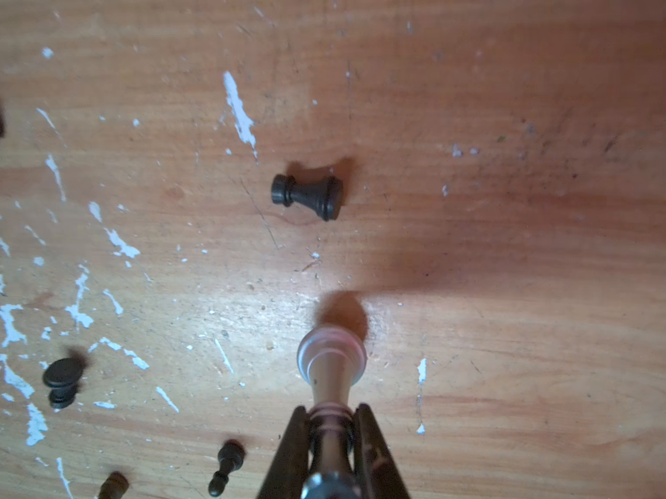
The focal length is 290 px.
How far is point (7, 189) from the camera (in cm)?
15.4
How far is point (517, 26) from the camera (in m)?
0.103
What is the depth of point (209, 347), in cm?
16.1
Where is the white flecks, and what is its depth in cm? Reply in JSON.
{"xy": [8, 323], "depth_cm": 18.0}
